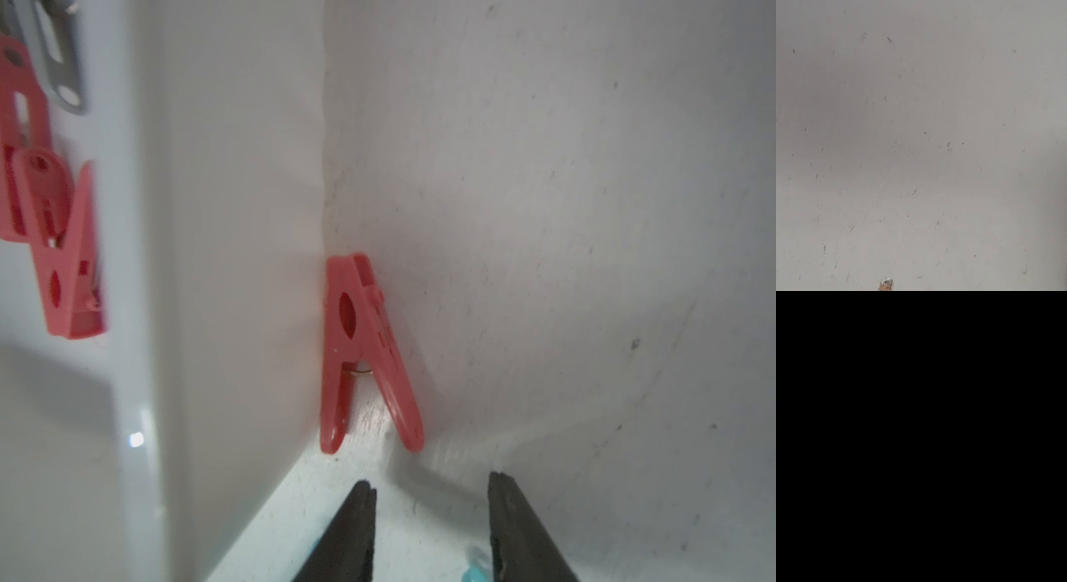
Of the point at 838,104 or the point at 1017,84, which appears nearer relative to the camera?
the point at 838,104

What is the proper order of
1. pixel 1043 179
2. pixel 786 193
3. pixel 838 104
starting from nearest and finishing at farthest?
pixel 786 193
pixel 838 104
pixel 1043 179

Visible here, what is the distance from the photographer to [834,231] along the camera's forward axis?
206mm

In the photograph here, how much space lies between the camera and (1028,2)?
0.945 feet

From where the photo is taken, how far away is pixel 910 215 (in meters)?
0.225

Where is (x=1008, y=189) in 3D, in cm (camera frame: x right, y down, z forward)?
(5.7, 3.0, 25.4)

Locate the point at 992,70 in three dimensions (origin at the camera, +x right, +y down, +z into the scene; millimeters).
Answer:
(48, -49, 266)

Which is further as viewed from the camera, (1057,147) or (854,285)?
(1057,147)

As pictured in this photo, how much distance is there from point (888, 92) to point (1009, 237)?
0.405 ft

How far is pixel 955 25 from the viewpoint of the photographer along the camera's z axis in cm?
26.2

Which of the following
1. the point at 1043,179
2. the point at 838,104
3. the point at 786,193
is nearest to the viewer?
the point at 786,193

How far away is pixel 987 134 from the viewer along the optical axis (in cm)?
25.5

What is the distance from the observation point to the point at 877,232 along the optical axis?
21.6 centimetres

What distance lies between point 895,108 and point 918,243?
0.084 meters

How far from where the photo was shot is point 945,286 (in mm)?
226

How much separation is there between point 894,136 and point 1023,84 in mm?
105

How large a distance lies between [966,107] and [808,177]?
11.8 centimetres

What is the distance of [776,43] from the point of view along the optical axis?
0.212 metres

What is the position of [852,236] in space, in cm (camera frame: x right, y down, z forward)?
(-4.4, 5.4, 21.0)

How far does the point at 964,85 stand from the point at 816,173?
0.389 feet

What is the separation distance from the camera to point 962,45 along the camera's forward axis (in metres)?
0.261

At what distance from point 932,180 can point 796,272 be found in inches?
4.05

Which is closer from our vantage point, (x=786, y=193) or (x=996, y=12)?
(x=786, y=193)
